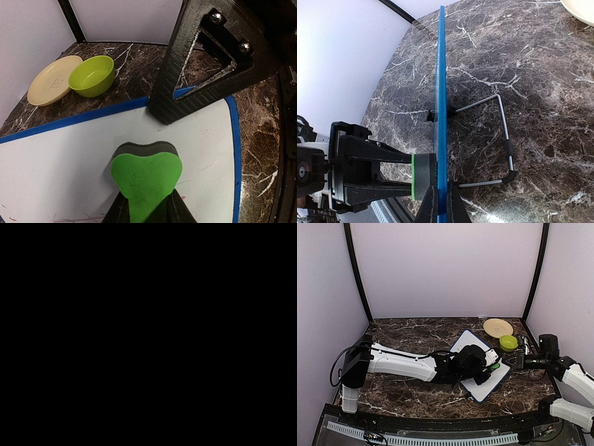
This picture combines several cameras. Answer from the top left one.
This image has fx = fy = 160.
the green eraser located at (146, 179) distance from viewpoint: 0.080 m
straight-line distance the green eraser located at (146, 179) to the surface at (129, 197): 0.015 m
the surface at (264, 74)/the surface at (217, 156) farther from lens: The surface at (217, 156)
